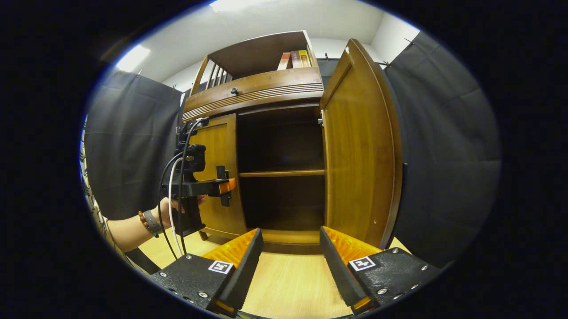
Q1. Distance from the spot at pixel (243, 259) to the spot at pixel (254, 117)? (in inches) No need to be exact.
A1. ~20 inches

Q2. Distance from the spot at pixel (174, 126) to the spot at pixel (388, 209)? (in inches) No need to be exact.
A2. ~62 inches

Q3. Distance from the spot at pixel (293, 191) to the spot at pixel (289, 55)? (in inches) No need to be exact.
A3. ~33 inches

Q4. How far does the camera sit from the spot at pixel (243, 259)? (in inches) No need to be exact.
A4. The depth is 3 inches.

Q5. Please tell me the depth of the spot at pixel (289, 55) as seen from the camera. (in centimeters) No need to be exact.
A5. About 54 centimeters.

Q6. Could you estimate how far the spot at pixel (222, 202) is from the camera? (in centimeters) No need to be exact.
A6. Somewhere near 42 centimeters.

